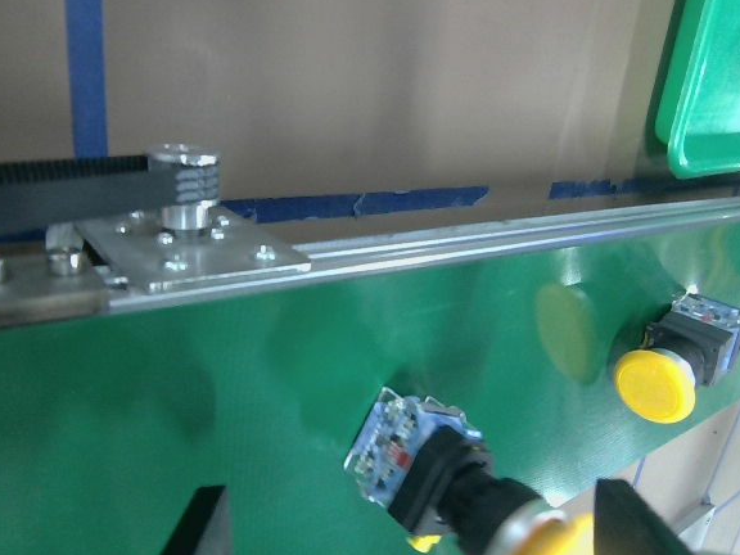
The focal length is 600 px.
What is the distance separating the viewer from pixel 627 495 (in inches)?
5.23

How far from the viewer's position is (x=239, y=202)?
9.01 inches

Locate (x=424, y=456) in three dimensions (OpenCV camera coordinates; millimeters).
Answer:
(18, 60, 199)

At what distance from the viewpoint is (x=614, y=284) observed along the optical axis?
27.9 centimetres

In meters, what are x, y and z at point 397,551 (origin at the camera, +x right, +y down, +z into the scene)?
(0.011, 0.111, 0.240)

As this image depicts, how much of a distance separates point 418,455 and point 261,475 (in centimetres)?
5.2

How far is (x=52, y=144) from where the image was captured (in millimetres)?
183

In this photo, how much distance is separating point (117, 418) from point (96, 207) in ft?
0.18

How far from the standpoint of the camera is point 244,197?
9.03 inches

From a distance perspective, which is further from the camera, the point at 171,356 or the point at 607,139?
the point at 607,139

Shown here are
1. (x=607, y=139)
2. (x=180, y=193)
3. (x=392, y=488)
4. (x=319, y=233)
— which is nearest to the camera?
(x=180, y=193)

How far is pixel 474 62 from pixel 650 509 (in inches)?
8.33

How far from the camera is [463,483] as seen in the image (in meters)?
0.20

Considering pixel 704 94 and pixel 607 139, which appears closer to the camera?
pixel 607 139

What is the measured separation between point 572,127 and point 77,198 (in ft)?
0.90

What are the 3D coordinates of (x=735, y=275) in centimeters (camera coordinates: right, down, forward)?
(22.2, -0.1, 36.5)

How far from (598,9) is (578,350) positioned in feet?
0.59

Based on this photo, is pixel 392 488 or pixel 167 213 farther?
pixel 392 488

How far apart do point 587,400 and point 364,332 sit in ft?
0.54

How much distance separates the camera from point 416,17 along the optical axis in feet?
0.82

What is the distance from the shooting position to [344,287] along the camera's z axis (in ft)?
0.59

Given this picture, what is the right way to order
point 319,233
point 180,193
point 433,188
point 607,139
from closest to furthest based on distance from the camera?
point 180,193, point 319,233, point 433,188, point 607,139

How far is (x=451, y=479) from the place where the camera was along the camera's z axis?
197 mm
